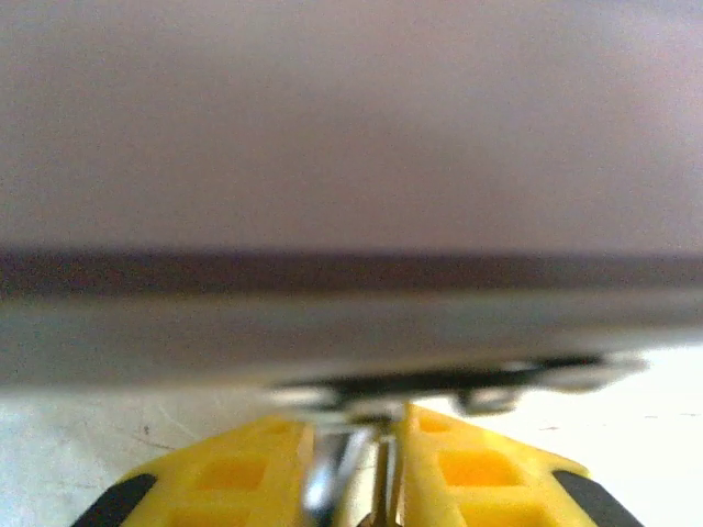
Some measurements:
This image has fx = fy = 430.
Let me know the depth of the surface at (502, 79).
3.5 inches
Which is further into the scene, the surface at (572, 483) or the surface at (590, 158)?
The surface at (590, 158)
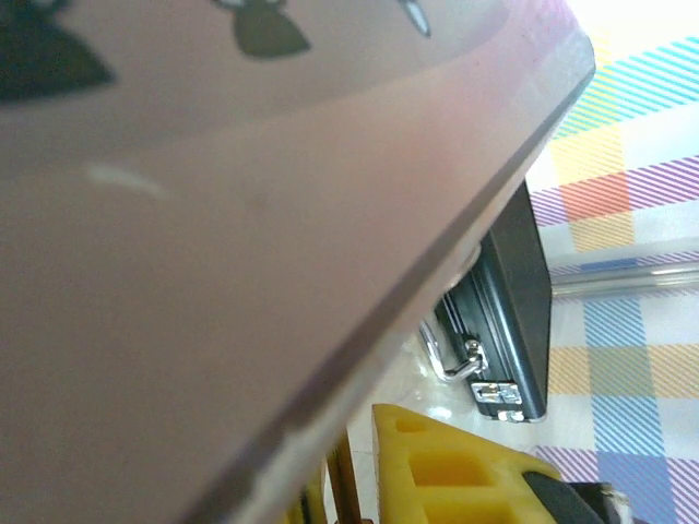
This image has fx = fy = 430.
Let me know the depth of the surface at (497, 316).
13.4 inches
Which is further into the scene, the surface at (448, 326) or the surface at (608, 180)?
The surface at (608, 180)
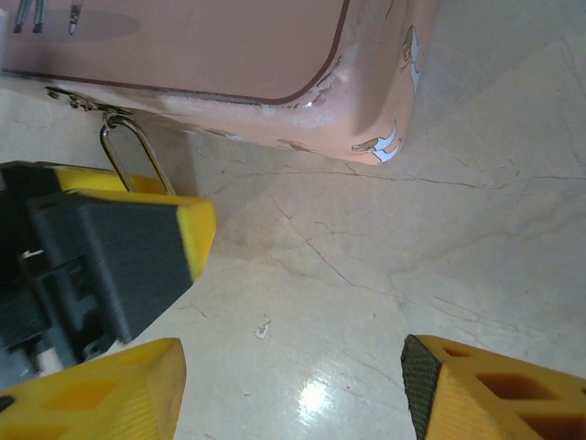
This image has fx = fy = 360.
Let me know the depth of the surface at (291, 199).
7.2 inches
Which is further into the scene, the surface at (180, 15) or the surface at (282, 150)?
The surface at (282, 150)
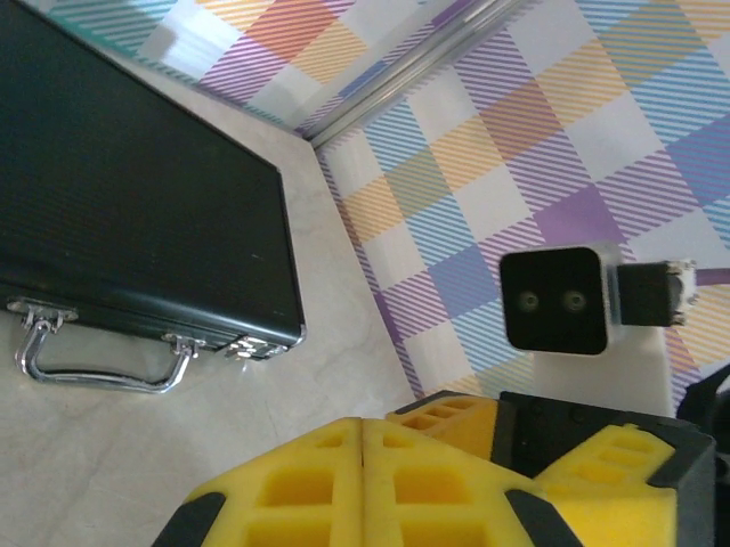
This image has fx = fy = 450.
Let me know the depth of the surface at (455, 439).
5.7 inches
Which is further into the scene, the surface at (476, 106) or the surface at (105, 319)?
The surface at (476, 106)
